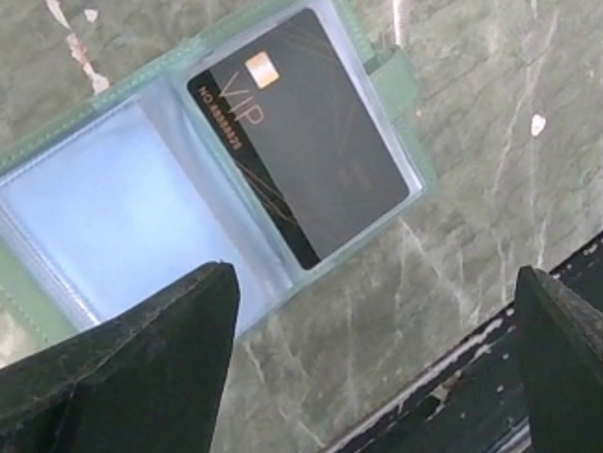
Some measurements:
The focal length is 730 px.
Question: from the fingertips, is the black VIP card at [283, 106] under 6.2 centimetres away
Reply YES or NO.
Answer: NO

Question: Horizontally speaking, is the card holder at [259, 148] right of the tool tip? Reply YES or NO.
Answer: NO

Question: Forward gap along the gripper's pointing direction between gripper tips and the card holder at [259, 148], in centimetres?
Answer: about 9.9 centimetres

